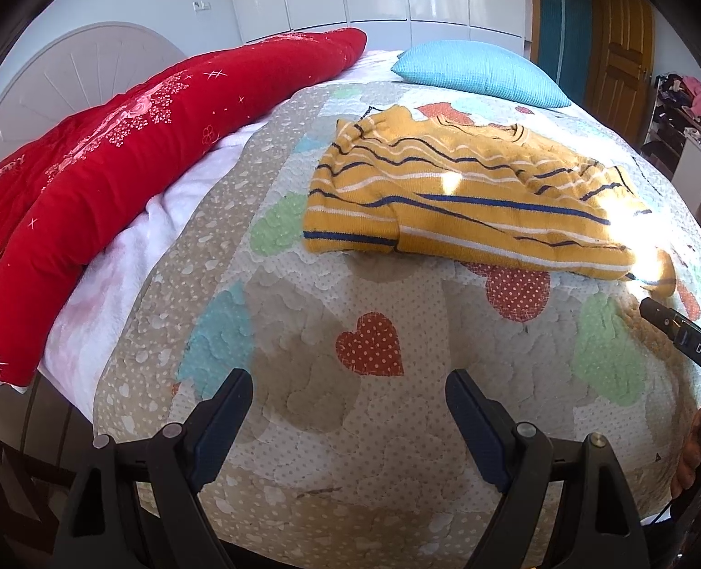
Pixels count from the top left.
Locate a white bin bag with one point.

not in frame

closer one? the surface at (391, 358) / the yellow sweater at (466, 204)

the surface at (391, 358)

If I'm looking through this camera, how far away is the quilt at (306, 354)? Round it.

16 cm

